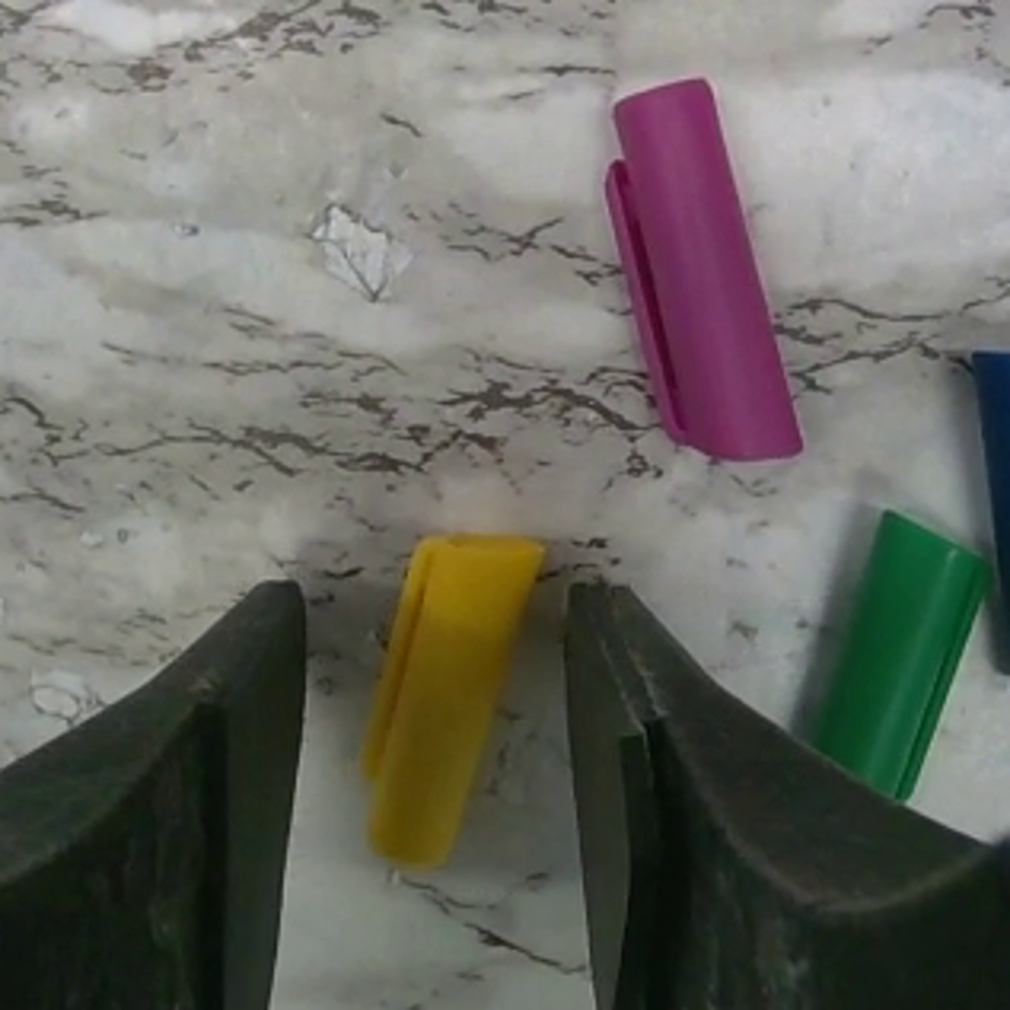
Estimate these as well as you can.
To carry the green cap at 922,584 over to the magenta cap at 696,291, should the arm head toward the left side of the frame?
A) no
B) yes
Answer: B)
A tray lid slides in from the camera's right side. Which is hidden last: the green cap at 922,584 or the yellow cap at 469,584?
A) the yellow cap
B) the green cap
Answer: A)
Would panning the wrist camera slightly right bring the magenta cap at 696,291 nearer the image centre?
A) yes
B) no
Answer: A)
